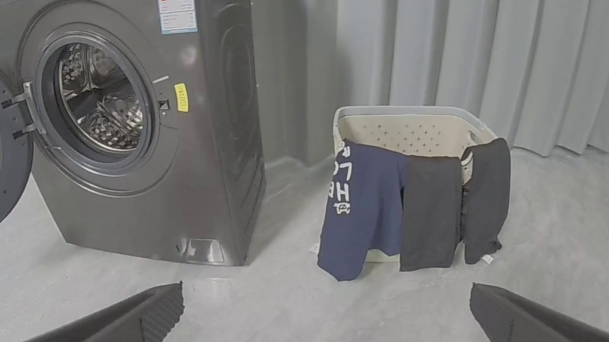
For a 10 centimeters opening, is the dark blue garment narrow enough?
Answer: Nope
